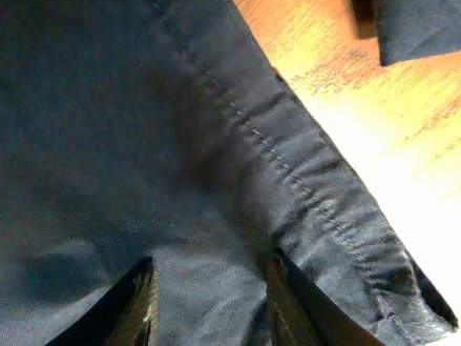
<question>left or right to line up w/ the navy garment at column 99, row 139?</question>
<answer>Left</answer>
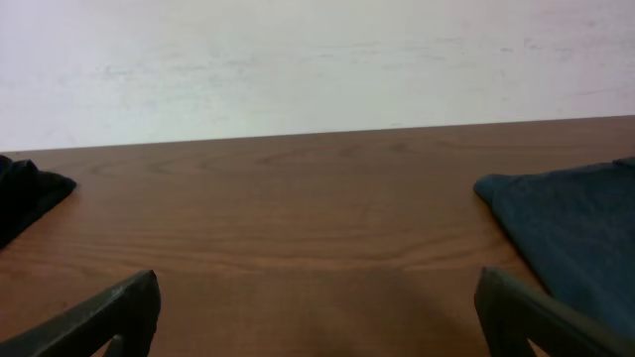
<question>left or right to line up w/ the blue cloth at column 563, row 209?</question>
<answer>Right</answer>
